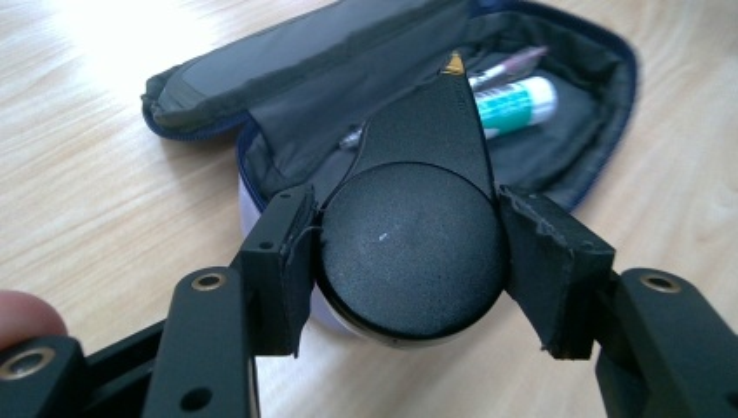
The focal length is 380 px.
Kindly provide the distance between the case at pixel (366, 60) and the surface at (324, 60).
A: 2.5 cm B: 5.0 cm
A
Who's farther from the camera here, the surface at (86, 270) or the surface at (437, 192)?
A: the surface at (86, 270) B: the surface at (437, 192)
A
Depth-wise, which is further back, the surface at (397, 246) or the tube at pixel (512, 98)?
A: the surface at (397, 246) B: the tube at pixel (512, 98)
B
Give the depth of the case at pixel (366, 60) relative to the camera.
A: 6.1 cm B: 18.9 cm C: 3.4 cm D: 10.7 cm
B
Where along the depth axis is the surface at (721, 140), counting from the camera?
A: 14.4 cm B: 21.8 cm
B
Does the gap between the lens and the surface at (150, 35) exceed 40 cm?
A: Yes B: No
B
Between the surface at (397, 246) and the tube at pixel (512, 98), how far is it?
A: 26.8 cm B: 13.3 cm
B
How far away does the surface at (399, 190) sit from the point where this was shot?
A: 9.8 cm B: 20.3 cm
A
